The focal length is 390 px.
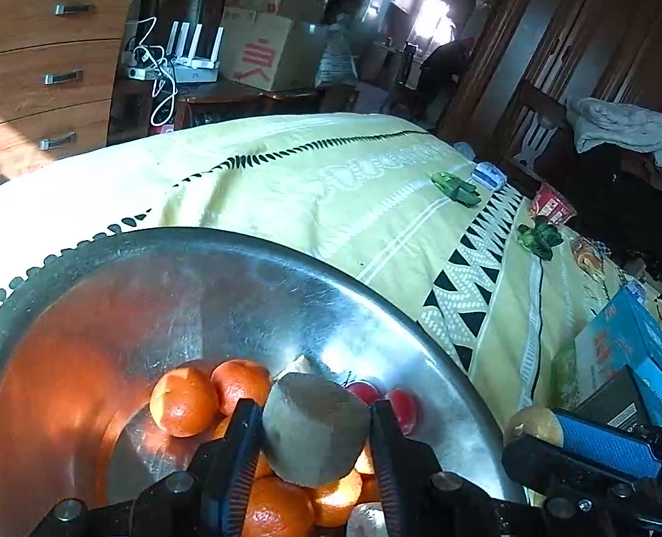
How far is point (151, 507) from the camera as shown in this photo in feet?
0.191

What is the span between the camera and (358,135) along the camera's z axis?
0.835 m

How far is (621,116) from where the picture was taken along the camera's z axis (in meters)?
1.188

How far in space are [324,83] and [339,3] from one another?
536 millimetres

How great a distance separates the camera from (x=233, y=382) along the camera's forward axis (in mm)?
209

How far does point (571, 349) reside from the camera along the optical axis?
430mm

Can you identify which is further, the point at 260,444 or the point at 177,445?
the point at 177,445

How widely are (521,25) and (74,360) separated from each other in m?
2.271

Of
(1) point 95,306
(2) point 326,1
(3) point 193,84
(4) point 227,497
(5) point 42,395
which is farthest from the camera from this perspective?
(2) point 326,1

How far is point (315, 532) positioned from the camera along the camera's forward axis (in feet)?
0.567

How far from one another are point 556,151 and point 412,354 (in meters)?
1.947

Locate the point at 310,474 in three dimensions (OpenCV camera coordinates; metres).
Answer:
(-0.006, 0.058, 0.097)

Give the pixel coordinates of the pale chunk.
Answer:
[317,428]

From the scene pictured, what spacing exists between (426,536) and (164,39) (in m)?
1.585

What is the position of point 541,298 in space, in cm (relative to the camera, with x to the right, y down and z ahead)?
(35.8, 4.2, 58.2)

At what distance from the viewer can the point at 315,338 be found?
267 mm

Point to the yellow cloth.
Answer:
(320, 191)

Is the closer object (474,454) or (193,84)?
(474,454)

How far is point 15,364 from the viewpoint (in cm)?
10.8

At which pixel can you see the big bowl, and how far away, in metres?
[27, 335], 0.118 metres
